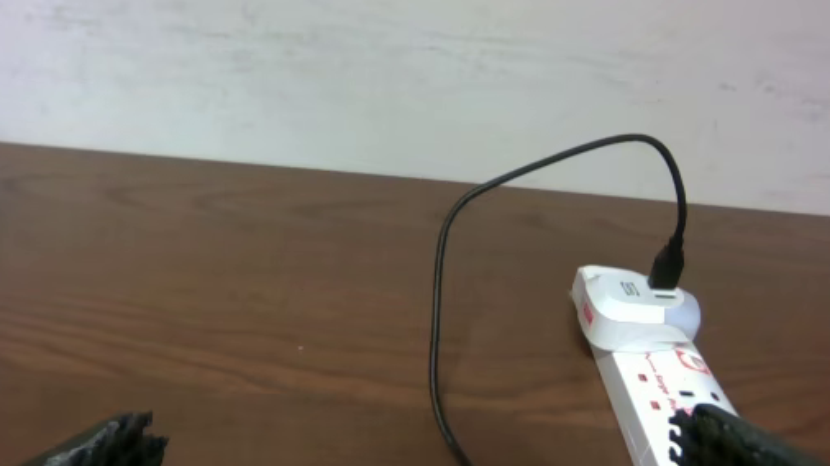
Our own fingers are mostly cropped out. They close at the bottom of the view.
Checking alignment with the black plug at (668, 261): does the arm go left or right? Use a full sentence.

Relative to the end effector, the black plug at (668, 261) falls on the right.

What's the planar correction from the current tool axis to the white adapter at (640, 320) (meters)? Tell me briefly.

Shift 0.142m to the right and 0.093m down.

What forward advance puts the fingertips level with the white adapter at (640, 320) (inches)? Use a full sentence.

Only counting the approach direction, the white adapter at (640, 320) is forward of the fingertip plane by 8.2in.

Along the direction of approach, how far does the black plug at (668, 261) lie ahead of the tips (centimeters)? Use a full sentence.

The remaining forward travel before the fingers are even with the black plug at (668, 261) is 23.6cm.

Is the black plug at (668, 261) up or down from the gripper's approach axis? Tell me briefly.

It's down in the gripper's frame.

